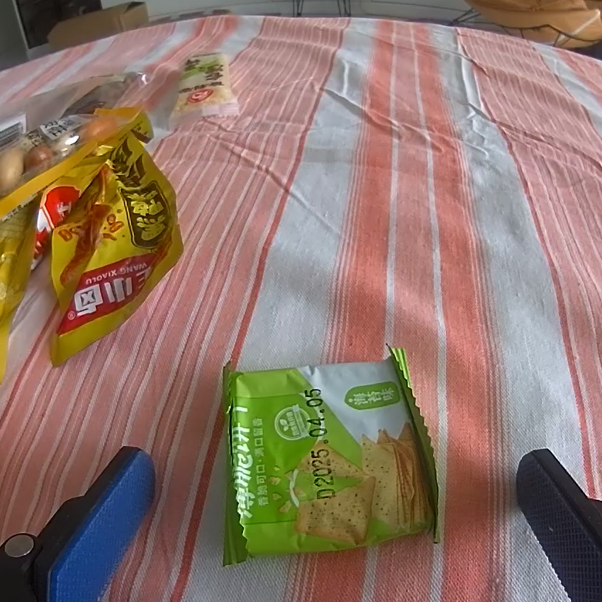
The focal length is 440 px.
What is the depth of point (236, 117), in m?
0.233
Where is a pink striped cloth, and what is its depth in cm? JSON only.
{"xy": [598, 276], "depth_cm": 15.6}
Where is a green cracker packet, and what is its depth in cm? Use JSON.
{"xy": [330, 465], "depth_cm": 10.5}
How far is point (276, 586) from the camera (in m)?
0.095
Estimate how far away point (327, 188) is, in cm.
18.8
